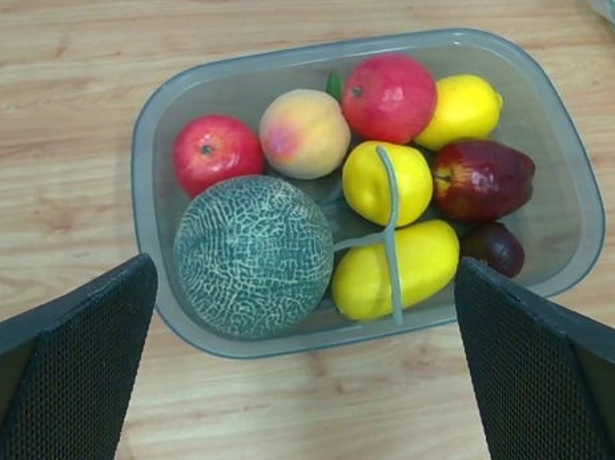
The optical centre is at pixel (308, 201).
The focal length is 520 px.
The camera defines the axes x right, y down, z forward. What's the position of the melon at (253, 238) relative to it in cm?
[-3.6, 2.4, 34.0]

